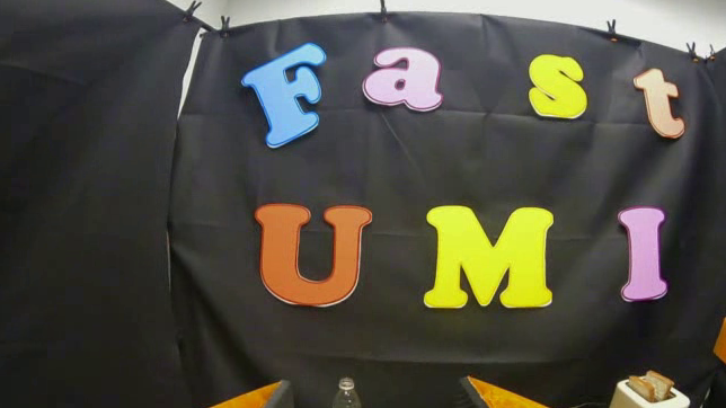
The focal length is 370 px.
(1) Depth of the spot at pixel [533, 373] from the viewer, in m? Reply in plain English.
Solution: From the viewpoint of this photo, the spot at pixel [533, 373] is 0.778 m away.
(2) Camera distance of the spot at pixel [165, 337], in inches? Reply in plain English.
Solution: The camera sees the spot at pixel [165, 337] at a depth of 33.5 in.
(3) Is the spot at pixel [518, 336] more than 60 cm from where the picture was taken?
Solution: Yes
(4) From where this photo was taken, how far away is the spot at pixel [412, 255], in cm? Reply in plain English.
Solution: The depth of the spot at pixel [412, 255] is 89.8 cm.
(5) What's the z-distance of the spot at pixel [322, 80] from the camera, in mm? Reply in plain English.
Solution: Relative to the camera, the spot at pixel [322, 80] sits at a depth of 992 mm.
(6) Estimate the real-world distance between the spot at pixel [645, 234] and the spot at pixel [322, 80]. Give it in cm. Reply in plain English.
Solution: The spot at pixel [645, 234] and the spot at pixel [322, 80] are 104.6 cm apart.
